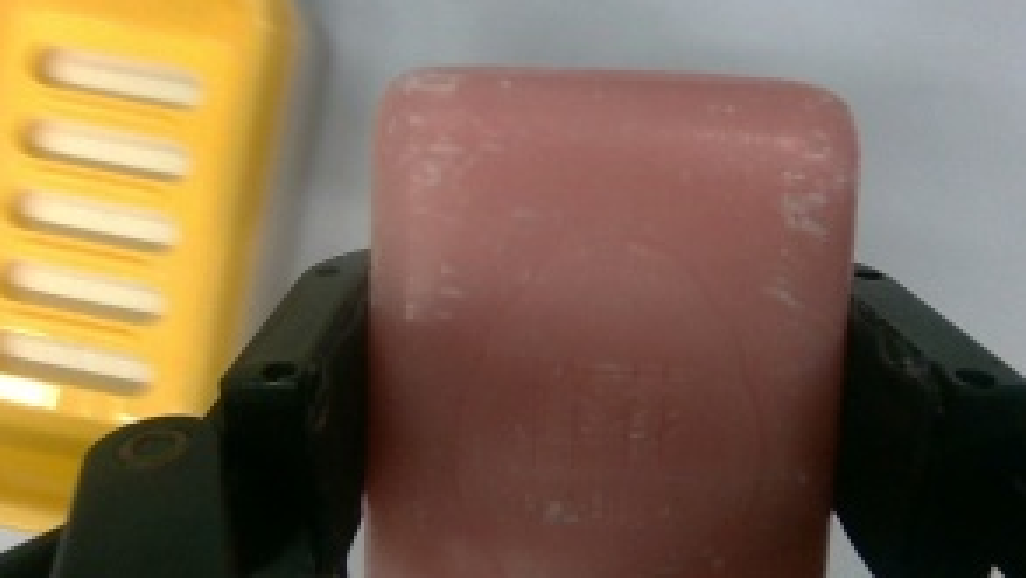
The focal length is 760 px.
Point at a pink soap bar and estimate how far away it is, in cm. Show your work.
Position in the image: (611, 211)
Opposite edges: (373, 380), (839, 388)
Span in the image = √((839 − 373)² + (388 − 380)²) = 466 px
Real span ≈ 4.5 cm
Depth = focal length × real span / span in the image = 760 × 4.5 / 466 = 7.3 cm
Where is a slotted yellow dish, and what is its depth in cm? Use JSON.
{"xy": [50, 124], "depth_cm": 17.9}
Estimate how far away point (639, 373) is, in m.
0.070
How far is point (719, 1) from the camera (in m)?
0.187
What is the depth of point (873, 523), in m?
0.071
